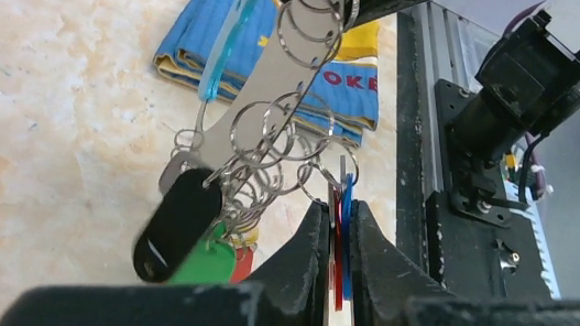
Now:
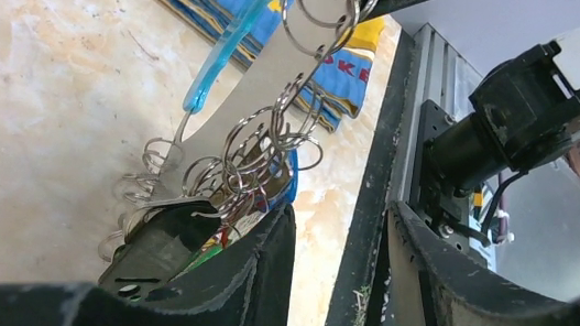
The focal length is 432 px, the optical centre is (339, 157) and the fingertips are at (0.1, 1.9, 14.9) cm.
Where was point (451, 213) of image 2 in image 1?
[485, 188]
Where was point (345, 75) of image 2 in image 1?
[355, 91]
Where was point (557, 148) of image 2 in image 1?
[570, 109]
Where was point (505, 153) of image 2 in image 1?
[523, 122]
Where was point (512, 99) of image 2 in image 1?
[516, 76]
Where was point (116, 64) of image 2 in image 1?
[162, 157]
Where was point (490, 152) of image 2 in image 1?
[508, 123]
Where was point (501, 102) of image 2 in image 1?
[507, 81]
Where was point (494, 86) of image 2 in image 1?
[497, 66]
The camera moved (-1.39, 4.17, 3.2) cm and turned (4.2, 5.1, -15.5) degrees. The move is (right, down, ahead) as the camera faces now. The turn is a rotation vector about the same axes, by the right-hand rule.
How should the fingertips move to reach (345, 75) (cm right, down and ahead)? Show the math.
Same point in image 1: (355, 91)
Lens distortion: small
With the camera's turn undone = (355, 91) rotated by (-4.2, -5.1, 15.5) degrees = (330, 124)
Disparity in y = 124 - 75 = 49 px
Pixels from centre = 124 - 157 = -33 px
Depth = (focal length * move down - pixels from centre * move ahead) / disparity = (432 * 4.17 - (-33) * 3.2) / 49 = (1801.44 - (-105.6)) / 49 = 1907.04 / 49 = 38.9 cm
Right of the camera = (x - centre x) * depth / focal length = (345 - 339) * 38.9 / 432 = 0.5 cm
Down from the camera = (y - centre y) * depth / focal length = (75 - 157) * 38.9 / 432 = -7.4 cm
From the fingertips = (right, down, depth) - fingertips = (0.5, -7.4, 38.9) - (0.1, 1.9, 14.9) = (0.4, -9.3, 24.0) cm
Would closing now pinch that exact spot? no
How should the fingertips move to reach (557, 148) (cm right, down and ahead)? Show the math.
Same point in image 1: (570, 109)
Lens distortion: small
With the camera's turn undone = (570, 109) rotated by (-4.2, -5.1, 15.5) degrees = (523, 197)
Disparity in y = 197 - 148 = 49 px
Pixels from centre = 197 - 157 = 40 px
Depth = (focal length * move down - pixels from centre * move ahead) / disparity = (432 * 4.17 - 40 * 3.2) / 49 = (1801.44 - 128) / 49 = 1673.44 / 49 = 34.2 cm
Right of the camera: about 17.5 cm
Down from the camera: about -0.7 cm
From the fingertips = (right, down, depth) - fingertips = (17.5, -0.7, 34.2) - (0.1, 1.9, 14.9) = (17.4, -2.6, 19.3) cm
Would closing now pinch that exact spot? no
